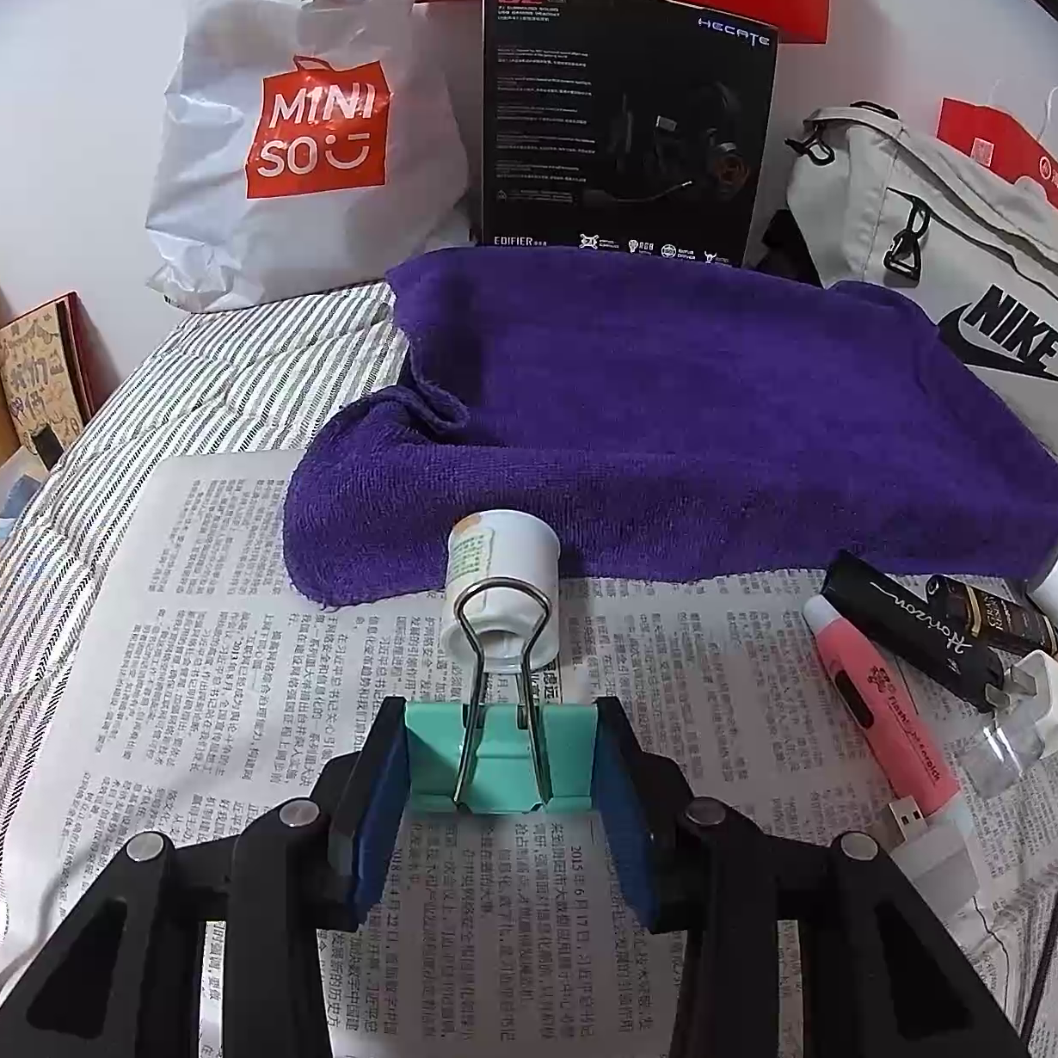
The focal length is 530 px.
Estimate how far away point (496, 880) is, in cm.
10.1
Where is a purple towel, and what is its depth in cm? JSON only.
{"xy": [692, 421], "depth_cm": 20.1}
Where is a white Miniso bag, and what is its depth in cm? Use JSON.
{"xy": [315, 157], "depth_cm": 21.8}
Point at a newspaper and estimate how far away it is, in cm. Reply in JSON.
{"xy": [501, 968], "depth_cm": 8.7}
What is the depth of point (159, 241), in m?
0.268
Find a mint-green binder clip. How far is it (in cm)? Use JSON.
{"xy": [491, 759], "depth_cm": 10.6}
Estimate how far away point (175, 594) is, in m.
0.148
